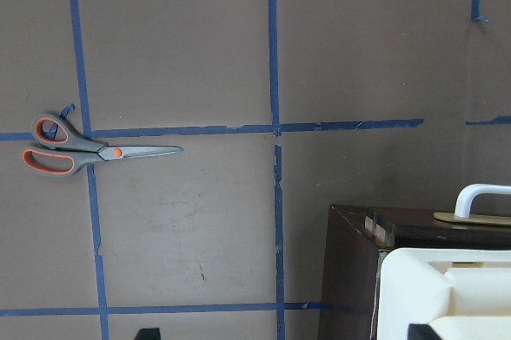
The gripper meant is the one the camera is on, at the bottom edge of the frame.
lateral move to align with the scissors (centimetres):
left by 24.3
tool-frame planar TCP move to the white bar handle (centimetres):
right by 18.0, up by 3.4
